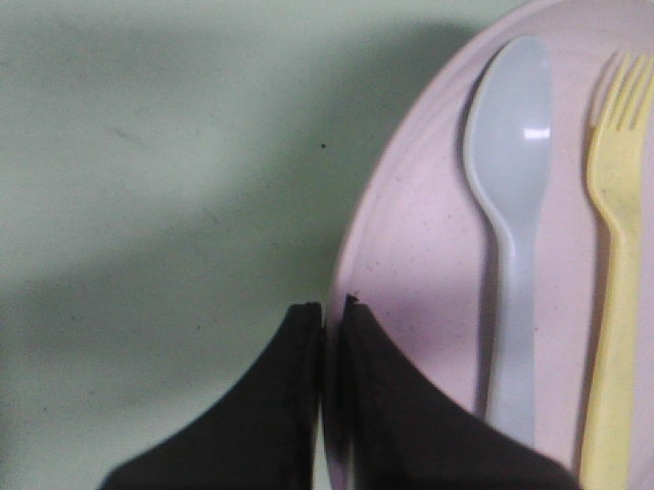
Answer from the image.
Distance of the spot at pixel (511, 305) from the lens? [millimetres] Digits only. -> 173
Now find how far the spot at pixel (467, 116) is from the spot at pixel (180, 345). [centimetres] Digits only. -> 12.2
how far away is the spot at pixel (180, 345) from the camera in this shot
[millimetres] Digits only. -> 172
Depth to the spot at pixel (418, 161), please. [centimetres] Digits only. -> 15.3
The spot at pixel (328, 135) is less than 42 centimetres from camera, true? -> yes
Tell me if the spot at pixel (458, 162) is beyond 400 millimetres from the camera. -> no
